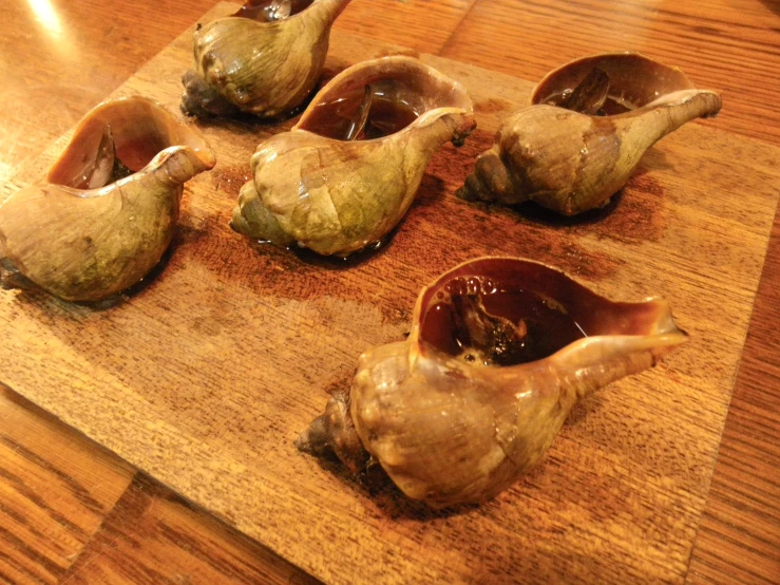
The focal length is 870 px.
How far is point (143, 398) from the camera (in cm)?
28.1
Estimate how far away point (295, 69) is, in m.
0.343
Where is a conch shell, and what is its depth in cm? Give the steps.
Pixel: (487, 377)
Endpoints: (303, 450), (664, 301)
Size in pixels = √((664 − 303)² + (450 − 301)²) = 391 px
True size ≈ 10.8 cm
Distance = focal length × true size ÷ size in pixels = 870 × 10.8 ÷ 391 = 24.0 cm
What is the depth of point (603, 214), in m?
0.324
